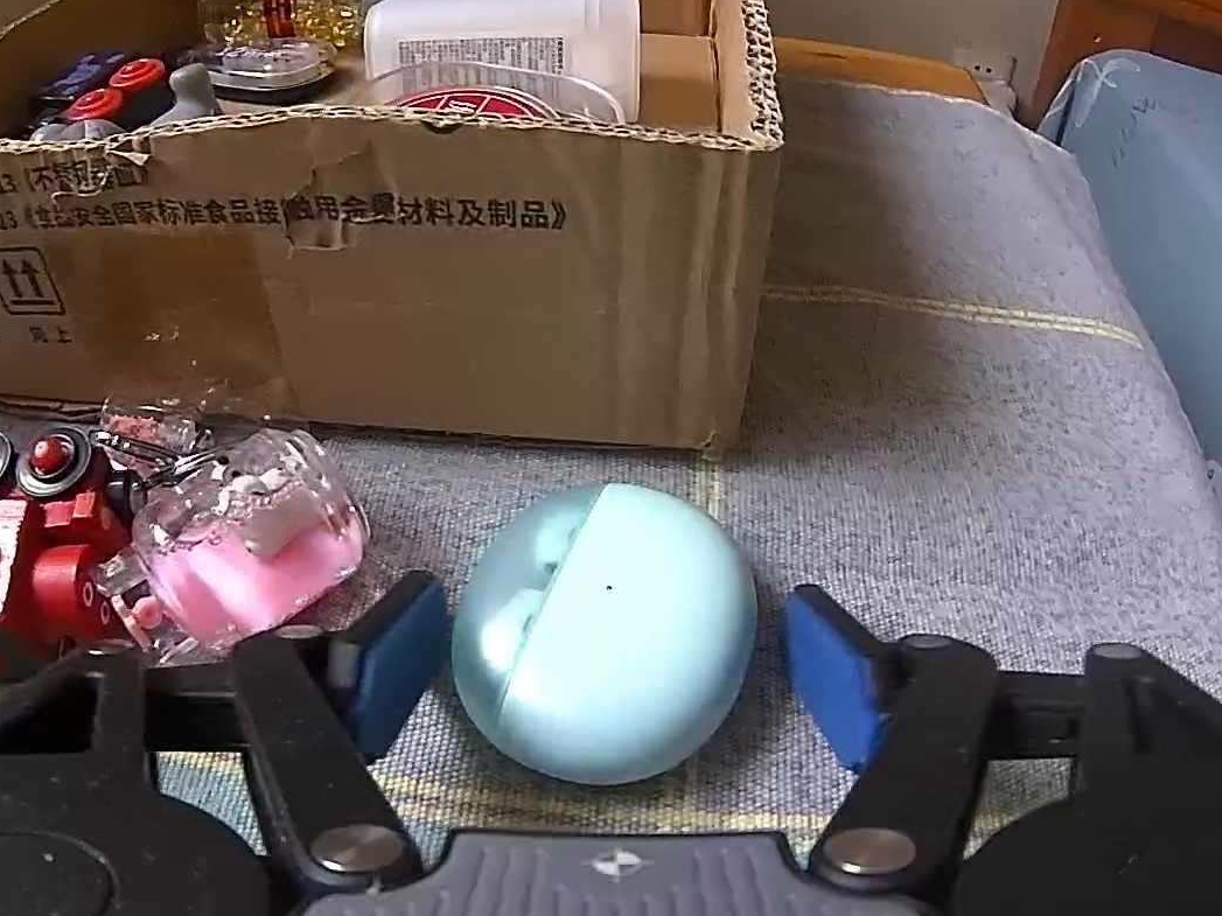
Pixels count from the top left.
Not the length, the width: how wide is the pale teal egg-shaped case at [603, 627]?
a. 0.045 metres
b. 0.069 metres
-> a
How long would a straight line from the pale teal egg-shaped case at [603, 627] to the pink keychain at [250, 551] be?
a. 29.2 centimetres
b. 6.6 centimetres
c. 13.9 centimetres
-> b
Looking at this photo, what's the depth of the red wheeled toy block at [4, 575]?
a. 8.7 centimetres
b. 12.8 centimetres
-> b
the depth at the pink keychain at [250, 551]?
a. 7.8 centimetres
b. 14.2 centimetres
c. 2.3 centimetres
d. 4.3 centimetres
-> b
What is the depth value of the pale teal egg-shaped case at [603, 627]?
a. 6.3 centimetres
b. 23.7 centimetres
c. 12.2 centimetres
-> c
